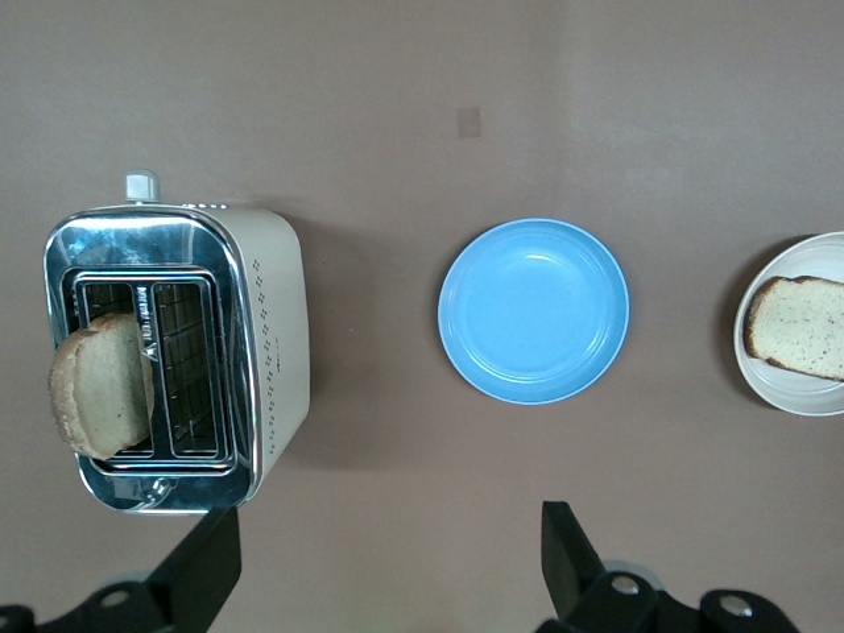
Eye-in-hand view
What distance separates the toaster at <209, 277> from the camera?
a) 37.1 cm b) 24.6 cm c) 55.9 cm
a
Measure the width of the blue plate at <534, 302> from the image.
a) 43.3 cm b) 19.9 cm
b
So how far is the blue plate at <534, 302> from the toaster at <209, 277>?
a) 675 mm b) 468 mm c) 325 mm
c
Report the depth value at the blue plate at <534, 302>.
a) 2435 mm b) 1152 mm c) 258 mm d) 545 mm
d
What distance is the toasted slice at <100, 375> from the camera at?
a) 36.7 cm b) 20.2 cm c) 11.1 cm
a
